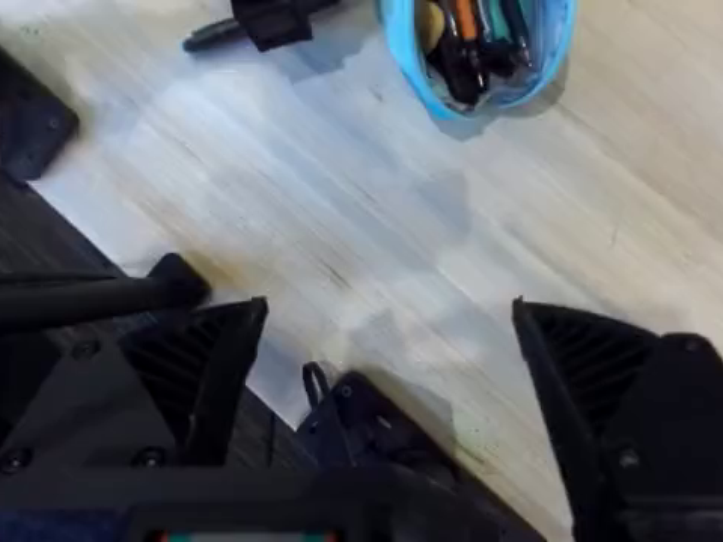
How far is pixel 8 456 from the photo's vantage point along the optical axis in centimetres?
11.5

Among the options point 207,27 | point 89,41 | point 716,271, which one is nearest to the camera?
point 716,271

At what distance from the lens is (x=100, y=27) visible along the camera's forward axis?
45.3cm

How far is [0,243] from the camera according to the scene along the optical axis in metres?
1.35

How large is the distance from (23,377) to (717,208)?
1.59 metres

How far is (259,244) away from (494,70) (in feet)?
0.72

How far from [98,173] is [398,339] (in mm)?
277

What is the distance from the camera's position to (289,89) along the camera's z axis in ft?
1.40

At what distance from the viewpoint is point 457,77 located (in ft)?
1.23

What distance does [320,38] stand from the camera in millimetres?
423

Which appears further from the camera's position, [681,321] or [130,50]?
[130,50]

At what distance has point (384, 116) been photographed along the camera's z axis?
1.366 ft

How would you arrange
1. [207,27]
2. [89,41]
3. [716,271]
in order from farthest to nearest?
[89,41] > [207,27] > [716,271]

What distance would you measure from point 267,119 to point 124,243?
15.4cm

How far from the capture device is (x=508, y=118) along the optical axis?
0.40 meters

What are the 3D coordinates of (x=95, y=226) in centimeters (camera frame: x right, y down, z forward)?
(-21.6, -3.6, 45.8)

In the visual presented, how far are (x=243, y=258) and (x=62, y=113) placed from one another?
7.39 inches

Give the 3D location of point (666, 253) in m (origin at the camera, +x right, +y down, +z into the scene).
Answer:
(0.218, -0.012, 0.385)

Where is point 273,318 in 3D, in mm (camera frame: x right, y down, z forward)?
(-69, 37, 435)

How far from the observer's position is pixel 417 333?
0.42 m

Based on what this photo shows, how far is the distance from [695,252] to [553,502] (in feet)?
0.69

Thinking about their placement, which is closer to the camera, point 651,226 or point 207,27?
point 651,226
